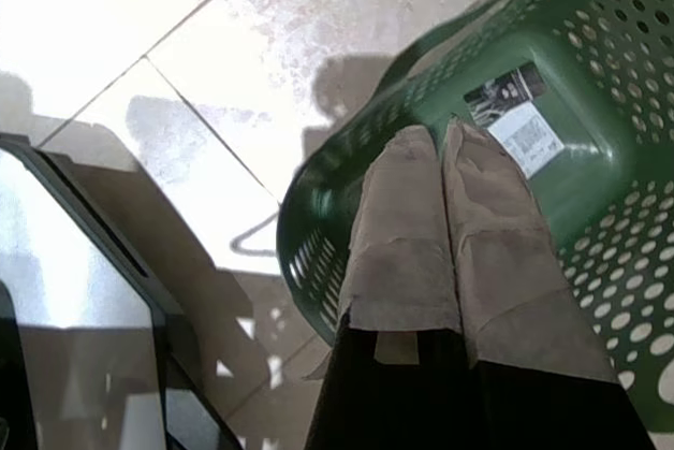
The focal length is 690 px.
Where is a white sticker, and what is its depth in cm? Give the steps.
Pixel: (519, 130)
Edges: (507, 113), (548, 162)
Size in pixels = √((548 − 507)² + (162 − 113)²) = 64 px
True size ≈ 7.1 cm
Distance from the camera = focal length × true size / size in pixels = 690 × 7.1 / 64 = 76.5 cm
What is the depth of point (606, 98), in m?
0.754
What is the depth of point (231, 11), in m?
0.726
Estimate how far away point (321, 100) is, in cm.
74.2
